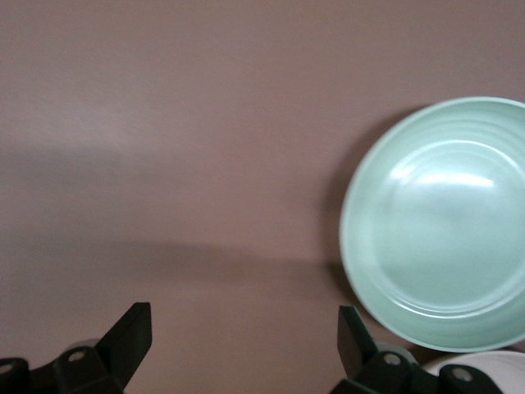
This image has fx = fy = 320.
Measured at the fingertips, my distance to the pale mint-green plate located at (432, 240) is 7 inches.
